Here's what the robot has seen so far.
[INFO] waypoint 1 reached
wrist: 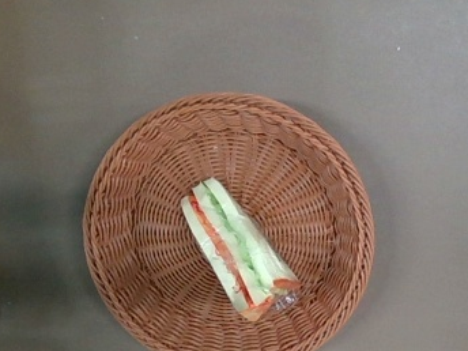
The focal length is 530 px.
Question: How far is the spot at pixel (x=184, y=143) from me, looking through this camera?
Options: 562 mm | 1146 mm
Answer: 562 mm

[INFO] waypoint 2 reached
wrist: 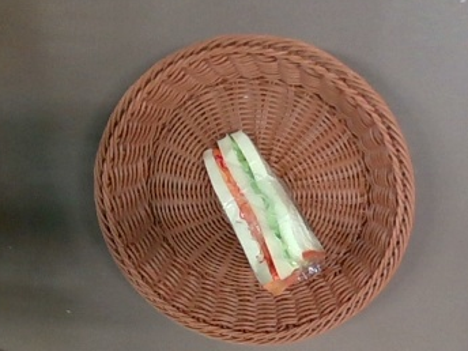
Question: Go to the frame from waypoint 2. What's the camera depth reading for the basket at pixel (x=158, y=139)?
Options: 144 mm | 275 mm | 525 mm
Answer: 525 mm

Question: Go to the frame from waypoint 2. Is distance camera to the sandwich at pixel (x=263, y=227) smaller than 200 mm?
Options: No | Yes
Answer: No

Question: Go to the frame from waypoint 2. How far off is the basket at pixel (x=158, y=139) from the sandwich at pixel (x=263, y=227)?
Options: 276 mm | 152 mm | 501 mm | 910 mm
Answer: 152 mm

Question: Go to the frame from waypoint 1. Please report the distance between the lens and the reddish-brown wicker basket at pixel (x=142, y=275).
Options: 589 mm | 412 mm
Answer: 589 mm

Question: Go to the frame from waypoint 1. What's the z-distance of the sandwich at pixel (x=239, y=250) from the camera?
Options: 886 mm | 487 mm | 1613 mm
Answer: 487 mm

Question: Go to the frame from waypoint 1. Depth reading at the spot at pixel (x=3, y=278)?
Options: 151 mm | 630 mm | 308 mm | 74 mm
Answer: 630 mm

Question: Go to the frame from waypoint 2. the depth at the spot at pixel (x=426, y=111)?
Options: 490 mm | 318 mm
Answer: 490 mm

